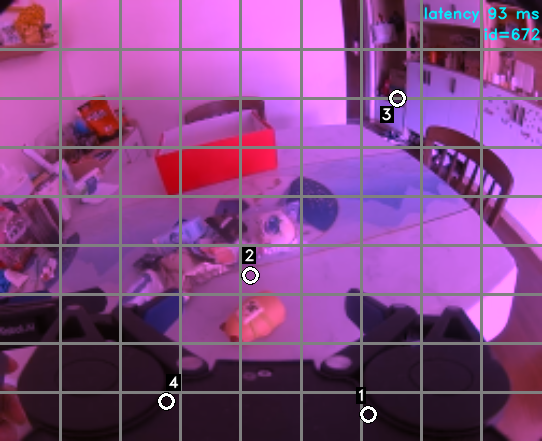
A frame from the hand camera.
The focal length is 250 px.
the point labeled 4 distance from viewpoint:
42 mm
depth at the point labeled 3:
2334 mm
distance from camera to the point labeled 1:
39 mm
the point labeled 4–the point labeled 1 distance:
43 mm
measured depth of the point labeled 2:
369 mm
